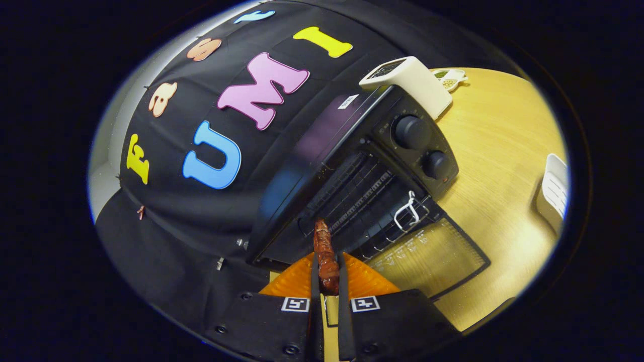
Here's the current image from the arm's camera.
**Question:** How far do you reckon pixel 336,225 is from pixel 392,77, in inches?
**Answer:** The distance separating pixel 336,225 and pixel 392,77 is roughly 13.5 inches.

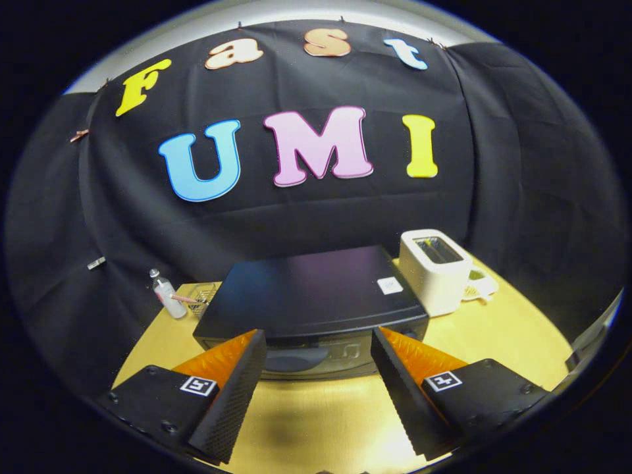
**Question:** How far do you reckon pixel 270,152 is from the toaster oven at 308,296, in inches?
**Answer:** The distance separating pixel 270,152 and the toaster oven at 308,296 is roughly 22.9 inches.

